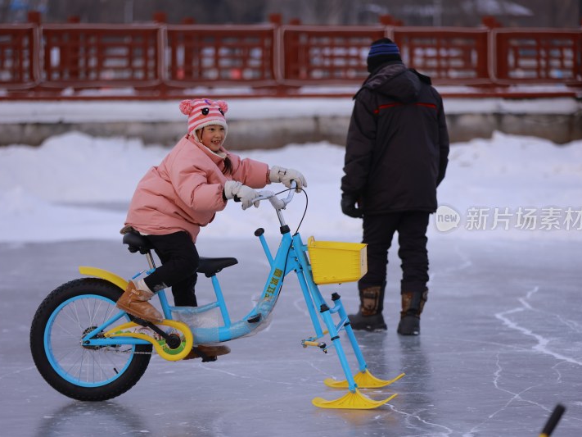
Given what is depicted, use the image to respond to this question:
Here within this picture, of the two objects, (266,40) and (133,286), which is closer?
(133,286)

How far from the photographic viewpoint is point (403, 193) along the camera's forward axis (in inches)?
570

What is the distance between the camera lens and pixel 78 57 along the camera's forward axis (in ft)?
129

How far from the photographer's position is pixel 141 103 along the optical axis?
3968 centimetres

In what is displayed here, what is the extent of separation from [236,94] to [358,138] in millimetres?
25450

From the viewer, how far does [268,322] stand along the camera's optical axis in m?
11.3

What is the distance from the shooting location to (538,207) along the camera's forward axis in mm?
28223

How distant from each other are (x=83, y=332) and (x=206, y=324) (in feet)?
2.14

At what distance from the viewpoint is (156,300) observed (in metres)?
18.2

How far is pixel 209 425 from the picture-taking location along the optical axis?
10.3 m

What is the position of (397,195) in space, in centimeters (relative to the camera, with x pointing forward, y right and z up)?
(1451, 73, 16)

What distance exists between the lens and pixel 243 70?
40185 millimetres

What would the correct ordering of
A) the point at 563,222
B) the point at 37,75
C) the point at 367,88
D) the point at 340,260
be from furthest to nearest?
the point at 37,75, the point at 563,222, the point at 367,88, the point at 340,260

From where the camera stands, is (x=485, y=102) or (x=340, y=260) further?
(x=485, y=102)

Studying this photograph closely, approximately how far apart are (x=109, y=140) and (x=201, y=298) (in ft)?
72.4

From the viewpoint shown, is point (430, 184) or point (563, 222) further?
point (563, 222)

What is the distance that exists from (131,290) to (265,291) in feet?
2.40

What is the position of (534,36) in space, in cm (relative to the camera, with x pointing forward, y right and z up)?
(4128, 475, 354)

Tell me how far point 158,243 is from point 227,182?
82cm

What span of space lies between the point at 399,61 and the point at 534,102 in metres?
26.7

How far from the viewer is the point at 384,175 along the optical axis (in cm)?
1458

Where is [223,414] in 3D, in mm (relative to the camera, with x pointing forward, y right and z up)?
(10754, -340, -992)

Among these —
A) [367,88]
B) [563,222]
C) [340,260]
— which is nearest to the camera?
[340,260]
